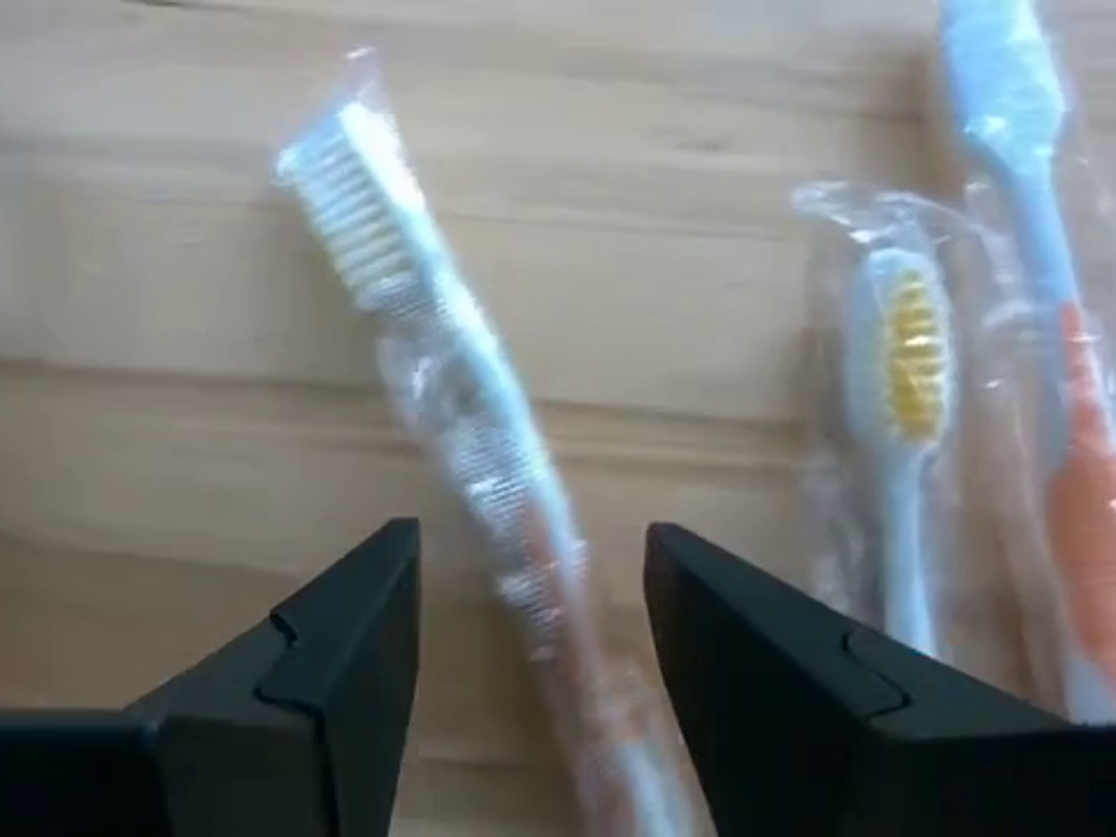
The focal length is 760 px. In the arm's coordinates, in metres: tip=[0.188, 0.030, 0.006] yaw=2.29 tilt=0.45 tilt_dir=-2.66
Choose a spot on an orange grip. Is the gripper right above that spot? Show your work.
Orange grip: at (1075, 442)
Going straight down, the gripper lands at: (530, 555)
Error right in the image ≈ 0.079 m
Error up in the image ≈ 0.016 m
Image right, in the arm's axes = (cos(yaw), sin(yaw)) = (cos(2.29), sin(2.29)) = (-0.659, 0.752)
Image up, in the arm's axes = (-sin(yaw), cos(yaw)) = (-0.752, -0.659)
Move = error right × image right + error up × image up = 0.079 × (-0.659, 0.752) + 0.016 × (-0.752, -0.659) = (-0.064, 0.049) m
New position = tip + move = (0.188, 0.030) + (-0.064, 0.049) = (0.124, 0.079) m
Length of the move = √((-0.064)² + 0.049²) = 0.081 m
Lined up (within 0.02 m)? 0.081 ≥ 0.02, so no
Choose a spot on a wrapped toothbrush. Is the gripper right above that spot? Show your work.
Wrapped toothbrush: at (468, 442)
Going straight down, the gripper lands at: (530, 555)
Error right in the image ≈ -0.009 m
Error up in the image ≈ 0.016 m
Image right, in the arm's axes = (cos(yaw), sin(yaw)) = (cos(2.29), sin(2.29)) = (-0.659, 0.752)
Image up, in the arm's axes = (-sin(yaw), cos(yaw)) = (-0.752, -0.659)
Move = error right × image right + error up × image up = -0.009 × (-0.659, 0.752) + 0.016 × (-0.752, -0.659) = (-0.006, -0.017) m
New position = tip + move = (0.188, 0.030) + (-0.006, -0.017) = (0.182, 0.013) m
Length of the move = √((-0.006)² + (-0.017)²) = 0.018 m
Lined up (within 0.02 m)? 0.018 < 0.02, so yes
